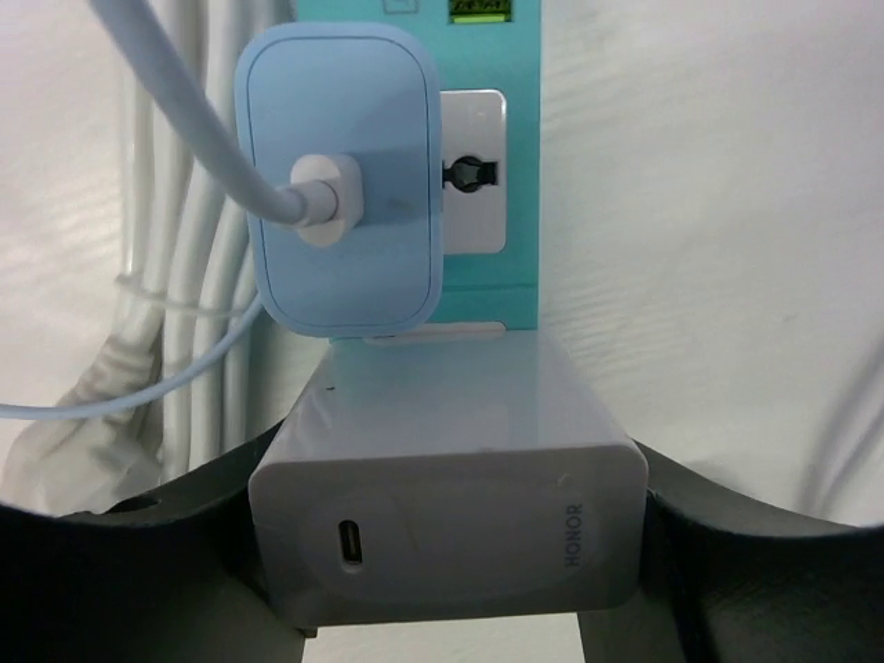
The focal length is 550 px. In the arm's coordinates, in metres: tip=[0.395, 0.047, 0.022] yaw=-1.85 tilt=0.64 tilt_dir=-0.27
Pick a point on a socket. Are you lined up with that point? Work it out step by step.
Socket: pixel (474, 113)
Going straight down, the gripper lands at: (448, 405)
Gap right in the image ≈ 0.006 m
Gap up in the image ≈ 0.071 m
Image right, in the arm's axes = (cos(yaw), sin(yaw)) = (cos(-1.85), sin(-1.85)) = (-0.276, -0.961)
Image up, in the arm's axes = (-sin(yaw), cos(yaw)) = (0.961, -0.276)
Move = gap right × image right + gap up × image up = 0.006 × (-0.276, -0.961) + 0.071 × (0.961, -0.276) = (0.067, -0.025) m
New position = tip + move = (0.395, 0.047) + (0.067, -0.025) = (0.462, 0.022) m
Length of the move = √(0.067² + (-0.025)²) = 0.072 m
Lined up (within 0.02 m)? 0.072 ≥ 0.02, so no
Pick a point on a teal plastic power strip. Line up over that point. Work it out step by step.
Teal plastic power strip: pixel (479, 54)
Going straight down, the gripper lands at: (448, 405)
Gap right in the image ≈ 0.007 m
Gap up in the image ≈ 0.082 m
Image right, in the arm's axes = (cos(yaw), sin(yaw)) = (cos(-1.85), sin(-1.85)) = (-0.276, -0.961)
Image up, in the arm's axes = (-sin(yaw), cos(yaw)) = (0.961, -0.276)
Move = gap right × image right + gap up × image up = 0.007 × (-0.276, -0.961) + 0.082 × (0.961, -0.276) = (0.077, -0.029) m
New position = tip + move = (0.395, 0.047) + (0.077, -0.029) = (0.472, 0.018) m
Length of the move = √(0.077² + (-0.029)²) = 0.082 m
Lined up before the move (within 0.02 m)? 0.082 ≥ 0.02, so no
